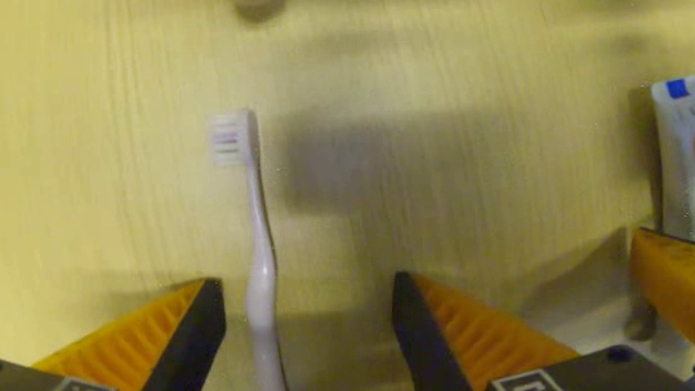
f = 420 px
What is the depth value of the toothbrush near 258,260 (mm)? Roughly is fine. Answer: ~153mm.
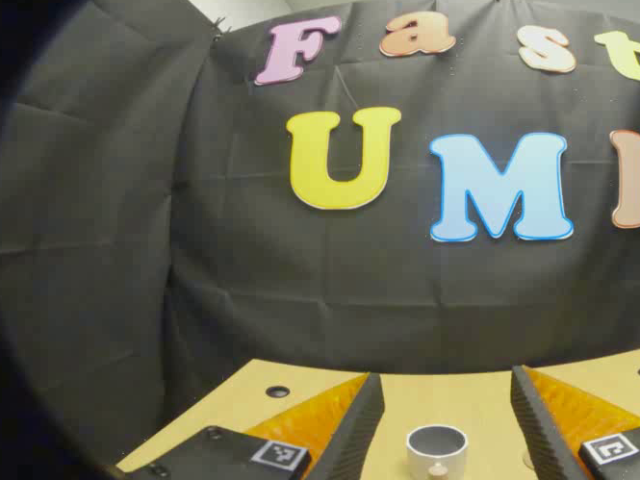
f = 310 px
What is the depth value of the wooden desktop near 481,404 (mm)? Roughly is fine. Answer: ~484mm.
